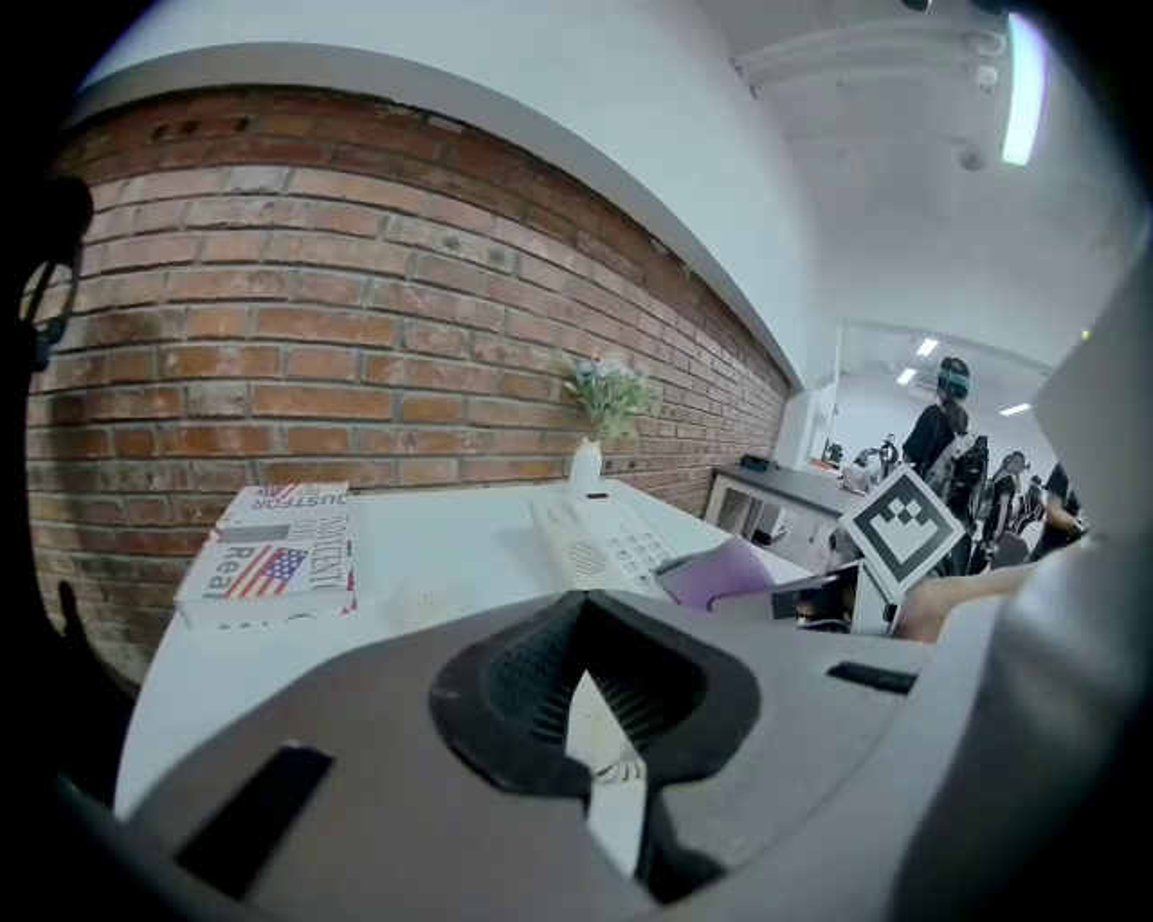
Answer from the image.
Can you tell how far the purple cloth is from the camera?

around 20.7 centimetres

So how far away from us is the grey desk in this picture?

around 101.8 centimetres

